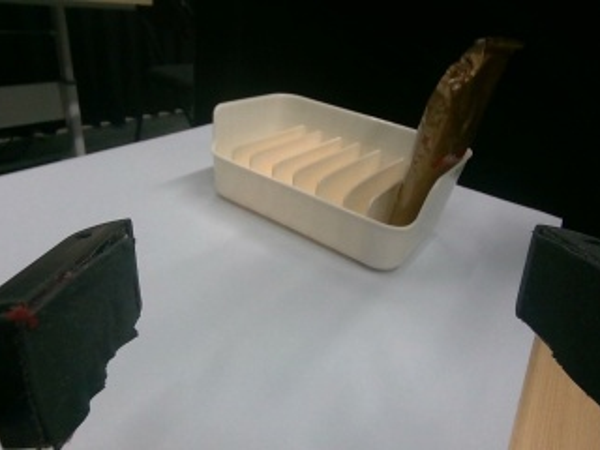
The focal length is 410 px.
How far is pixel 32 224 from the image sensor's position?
0.35m

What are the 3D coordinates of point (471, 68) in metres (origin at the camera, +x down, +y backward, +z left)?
(-0.116, -0.302, -0.127)

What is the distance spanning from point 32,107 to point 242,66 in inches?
34.41

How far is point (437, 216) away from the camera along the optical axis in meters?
0.40

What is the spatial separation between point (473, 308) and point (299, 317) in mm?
145

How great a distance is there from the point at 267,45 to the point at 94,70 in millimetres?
1416

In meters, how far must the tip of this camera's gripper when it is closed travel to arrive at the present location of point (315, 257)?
0.25

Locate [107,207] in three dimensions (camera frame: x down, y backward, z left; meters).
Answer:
(-0.017, -0.390, 0.187)

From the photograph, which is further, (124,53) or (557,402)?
(124,53)

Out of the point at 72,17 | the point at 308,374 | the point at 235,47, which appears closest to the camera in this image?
the point at 308,374

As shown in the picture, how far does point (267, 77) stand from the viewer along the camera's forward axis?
128.2cm

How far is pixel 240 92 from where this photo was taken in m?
1.45

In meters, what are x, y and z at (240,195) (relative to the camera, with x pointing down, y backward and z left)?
(-0.029, -0.411, 0.060)

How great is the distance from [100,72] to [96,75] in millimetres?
30

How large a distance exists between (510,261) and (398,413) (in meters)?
0.23

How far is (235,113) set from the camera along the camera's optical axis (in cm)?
43.5

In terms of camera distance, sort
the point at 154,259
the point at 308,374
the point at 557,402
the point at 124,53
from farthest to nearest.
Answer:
1. the point at 124,53
2. the point at 154,259
3. the point at 557,402
4. the point at 308,374

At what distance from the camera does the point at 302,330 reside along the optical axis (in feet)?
0.93

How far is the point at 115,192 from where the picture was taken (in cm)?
41.9

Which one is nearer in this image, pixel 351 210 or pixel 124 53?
pixel 351 210

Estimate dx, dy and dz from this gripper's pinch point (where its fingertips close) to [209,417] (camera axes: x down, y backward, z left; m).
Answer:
(0.097, -0.105, 0.056)

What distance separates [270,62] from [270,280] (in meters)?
1.06

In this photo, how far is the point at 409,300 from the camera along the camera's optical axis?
330 mm

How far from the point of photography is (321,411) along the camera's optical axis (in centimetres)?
23.2

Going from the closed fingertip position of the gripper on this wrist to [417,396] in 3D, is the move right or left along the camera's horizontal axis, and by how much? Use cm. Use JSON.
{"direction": "right", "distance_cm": 6.5}

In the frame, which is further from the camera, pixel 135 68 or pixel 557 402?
pixel 135 68

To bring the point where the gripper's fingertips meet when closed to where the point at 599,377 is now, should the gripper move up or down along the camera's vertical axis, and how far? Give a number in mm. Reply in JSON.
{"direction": "down", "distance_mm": 17}
